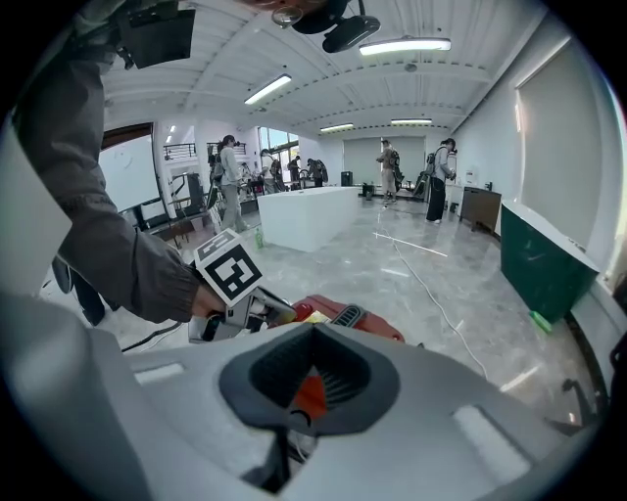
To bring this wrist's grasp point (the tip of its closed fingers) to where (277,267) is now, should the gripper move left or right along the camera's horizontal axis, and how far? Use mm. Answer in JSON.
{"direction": "left", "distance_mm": 327}

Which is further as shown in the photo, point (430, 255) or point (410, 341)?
point (430, 255)

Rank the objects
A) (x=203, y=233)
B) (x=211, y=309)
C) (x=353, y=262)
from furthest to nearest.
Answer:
(x=203, y=233)
(x=353, y=262)
(x=211, y=309)

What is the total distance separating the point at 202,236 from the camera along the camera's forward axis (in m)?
2.38

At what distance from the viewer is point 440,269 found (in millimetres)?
1046

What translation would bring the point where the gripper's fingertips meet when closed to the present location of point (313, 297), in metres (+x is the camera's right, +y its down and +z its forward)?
(0.003, 0.064, 0.232)

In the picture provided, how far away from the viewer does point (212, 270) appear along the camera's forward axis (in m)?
0.16

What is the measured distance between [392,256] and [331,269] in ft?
2.01

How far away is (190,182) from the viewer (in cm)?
273.9

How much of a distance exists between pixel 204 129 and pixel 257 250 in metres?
3.41

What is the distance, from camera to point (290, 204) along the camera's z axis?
1.37 m

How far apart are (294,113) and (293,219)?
4.28 metres

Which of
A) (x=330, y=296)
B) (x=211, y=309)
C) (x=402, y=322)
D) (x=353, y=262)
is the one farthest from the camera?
(x=353, y=262)

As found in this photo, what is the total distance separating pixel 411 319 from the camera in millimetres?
673

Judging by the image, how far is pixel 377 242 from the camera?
1630 mm

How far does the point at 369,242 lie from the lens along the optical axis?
164.3 cm

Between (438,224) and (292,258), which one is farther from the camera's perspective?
(438,224)

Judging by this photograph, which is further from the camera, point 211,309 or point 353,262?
point 353,262

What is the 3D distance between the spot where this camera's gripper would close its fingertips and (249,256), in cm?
11.6

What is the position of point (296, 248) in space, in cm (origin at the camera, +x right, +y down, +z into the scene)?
(-20.8, -0.6, 157.3)

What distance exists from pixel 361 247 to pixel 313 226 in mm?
569

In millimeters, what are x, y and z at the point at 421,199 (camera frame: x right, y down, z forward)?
(4212, -1971, 4943)

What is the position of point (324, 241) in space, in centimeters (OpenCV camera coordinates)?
(10.3, -8.4, 164.3)

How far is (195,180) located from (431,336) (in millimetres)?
4675

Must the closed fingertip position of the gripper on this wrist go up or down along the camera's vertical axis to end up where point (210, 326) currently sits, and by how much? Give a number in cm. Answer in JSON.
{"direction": "down", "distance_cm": 6.6}

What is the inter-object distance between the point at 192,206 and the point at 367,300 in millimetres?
4103

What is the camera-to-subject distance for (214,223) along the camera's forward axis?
3119 mm
